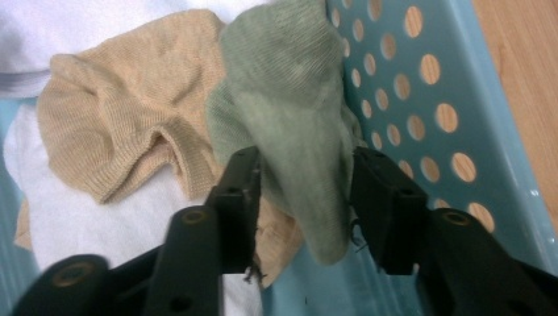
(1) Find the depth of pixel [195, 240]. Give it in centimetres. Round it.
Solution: Depth: 6 centimeters.
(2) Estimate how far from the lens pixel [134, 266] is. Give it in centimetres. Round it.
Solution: 6 centimeters or so.
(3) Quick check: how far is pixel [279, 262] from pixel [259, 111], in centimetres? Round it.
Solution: 8 centimeters
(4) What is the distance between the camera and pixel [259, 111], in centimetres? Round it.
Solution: The camera is 8 centimeters from pixel [259, 111].
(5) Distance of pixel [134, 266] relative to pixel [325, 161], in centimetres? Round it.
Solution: About 6 centimeters.
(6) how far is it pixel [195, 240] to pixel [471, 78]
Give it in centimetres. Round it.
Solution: I'd say 8 centimeters.
